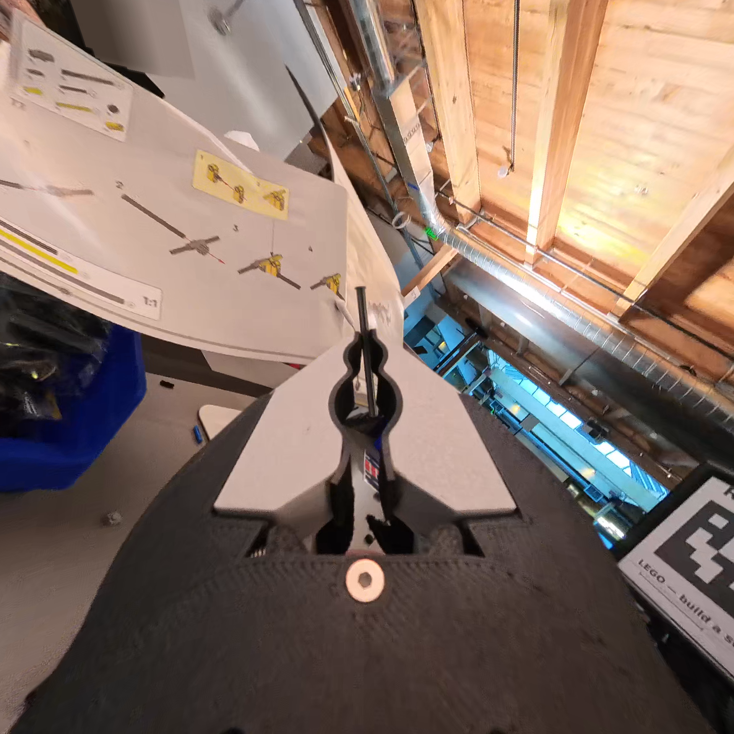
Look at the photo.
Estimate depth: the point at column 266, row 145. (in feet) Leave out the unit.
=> 13.5
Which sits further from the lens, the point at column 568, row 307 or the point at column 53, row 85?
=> point at column 568, row 307
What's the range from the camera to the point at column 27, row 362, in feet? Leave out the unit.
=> 0.6
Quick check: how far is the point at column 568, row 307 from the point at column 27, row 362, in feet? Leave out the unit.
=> 14.8
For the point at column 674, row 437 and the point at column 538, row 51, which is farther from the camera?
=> point at column 674, row 437
